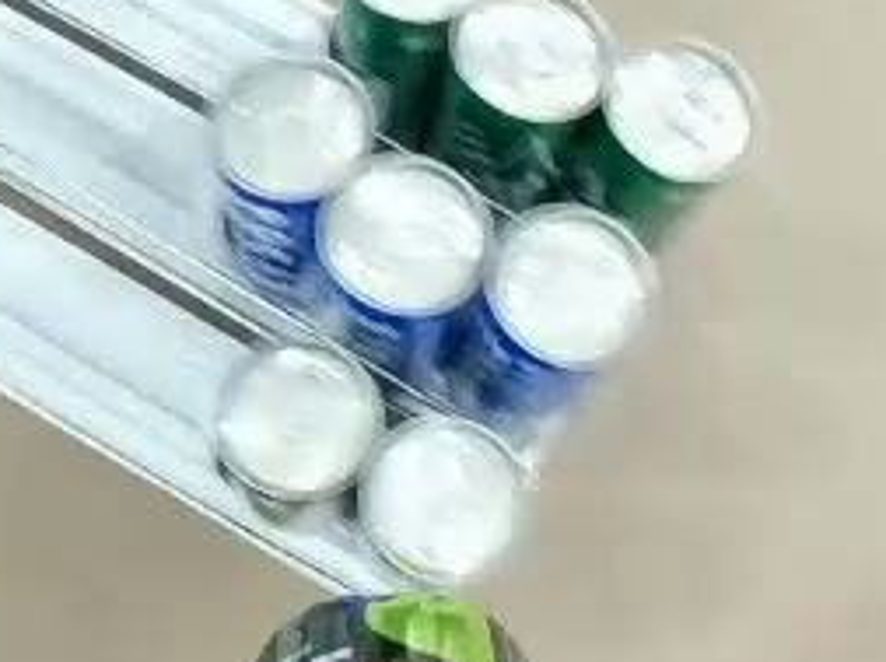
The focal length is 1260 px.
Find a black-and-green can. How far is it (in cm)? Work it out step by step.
Pixel: (527, 43)
Endpoints: (450, 82), (591, 109)
Apparent size = sqrt((591 - 450)^2 + (109 - 82)^2) = 144 px
True size: about 4.6 cm
Distance = focal length * true size / apparent size = 1260 * 4.6 / 144 = 40.2 cm
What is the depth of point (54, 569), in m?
0.506
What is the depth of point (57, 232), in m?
0.519
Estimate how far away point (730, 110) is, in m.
0.397
